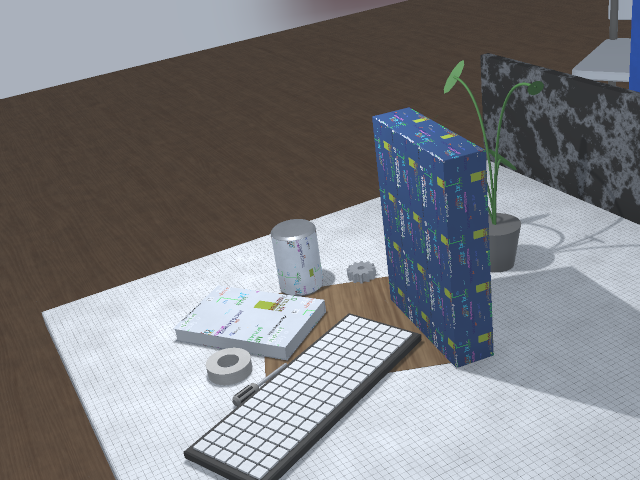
Estimate how far from the lens pixel (285, 251) is. No need to be exact.
=> Approximately 1.3m
Check whether pixel (256, 443) lies at a greater depth than the can @ (297, 257).
=> No
Tell me how far into the scene the gear @ (361, 272) sits, measured from the camera. No need to be exact.
=> Approximately 1.4m
How much distance separates the camera from the box @ (436, 232)? No need to be exact.
=> Approximately 1.1m
